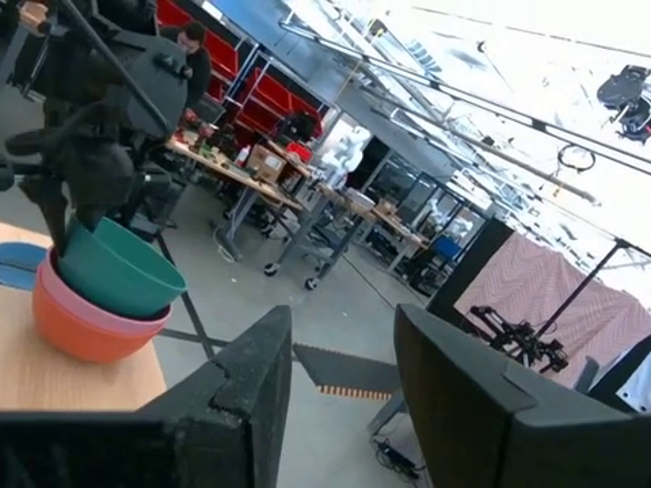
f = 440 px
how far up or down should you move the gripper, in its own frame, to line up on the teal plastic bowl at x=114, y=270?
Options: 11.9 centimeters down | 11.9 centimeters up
11.9 centimeters down
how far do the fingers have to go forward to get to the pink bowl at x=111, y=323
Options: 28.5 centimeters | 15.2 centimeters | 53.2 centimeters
28.5 centimeters
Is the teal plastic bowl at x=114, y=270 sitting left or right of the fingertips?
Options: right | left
left
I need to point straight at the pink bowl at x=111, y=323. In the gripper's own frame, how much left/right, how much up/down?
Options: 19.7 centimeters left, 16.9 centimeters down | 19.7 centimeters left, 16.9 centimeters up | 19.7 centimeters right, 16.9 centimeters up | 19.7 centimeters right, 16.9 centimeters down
19.7 centimeters left, 16.9 centimeters down
